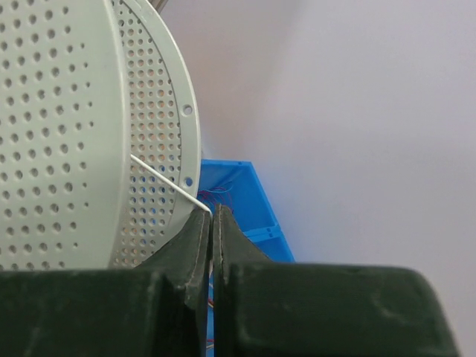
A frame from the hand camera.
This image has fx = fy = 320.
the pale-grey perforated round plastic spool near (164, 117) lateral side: Left.
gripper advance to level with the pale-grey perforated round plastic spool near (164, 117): 3.9 centimeters.
